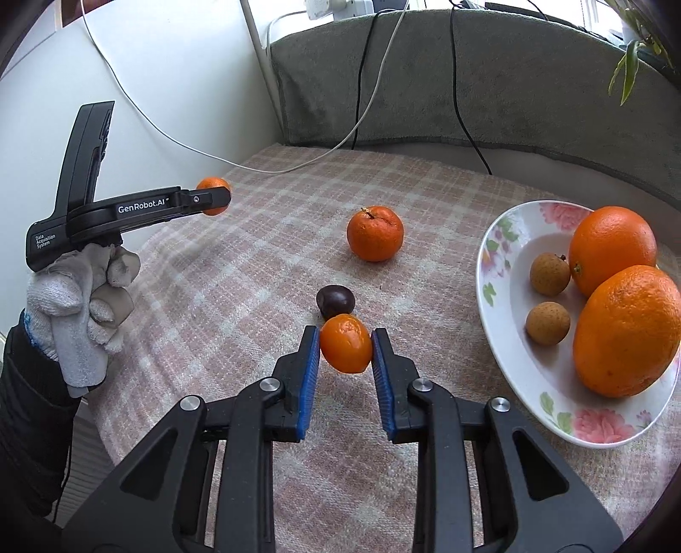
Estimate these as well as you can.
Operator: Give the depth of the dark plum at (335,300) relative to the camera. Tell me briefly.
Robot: The dark plum at (335,300) appears at a camera distance of 15.7 cm.
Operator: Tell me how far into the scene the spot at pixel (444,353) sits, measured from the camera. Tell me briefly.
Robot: The z-distance from the camera to the spot at pixel (444,353) is 13.6 cm.
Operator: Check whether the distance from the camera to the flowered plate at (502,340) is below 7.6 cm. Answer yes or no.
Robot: No.
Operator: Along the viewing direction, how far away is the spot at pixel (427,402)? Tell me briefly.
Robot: The spot at pixel (427,402) has a depth from the camera of 6.9 cm.
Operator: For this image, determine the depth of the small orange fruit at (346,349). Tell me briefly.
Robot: The depth of the small orange fruit at (346,349) is 11.0 cm.
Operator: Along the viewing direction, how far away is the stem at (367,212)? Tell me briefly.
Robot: Measured from the camera, the stem at (367,212) is 17.8 cm away.
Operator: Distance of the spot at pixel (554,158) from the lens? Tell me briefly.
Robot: The estimated depth of the spot at pixel (554,158) from the camera is 20.9 cm.
